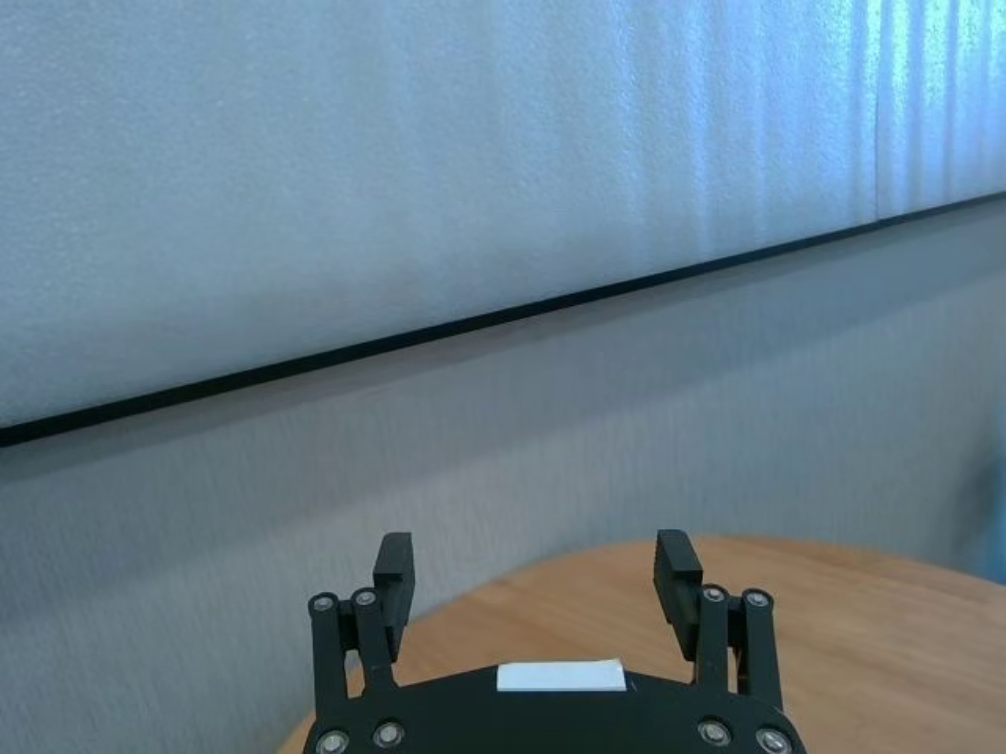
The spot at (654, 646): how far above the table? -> 0.0 centimeters
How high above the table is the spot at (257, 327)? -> 27.6 centimeters
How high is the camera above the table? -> 32.0 centimeters
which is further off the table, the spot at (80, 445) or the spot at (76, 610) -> the spot at (80, 445)
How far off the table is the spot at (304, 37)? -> 45.6 centimeters
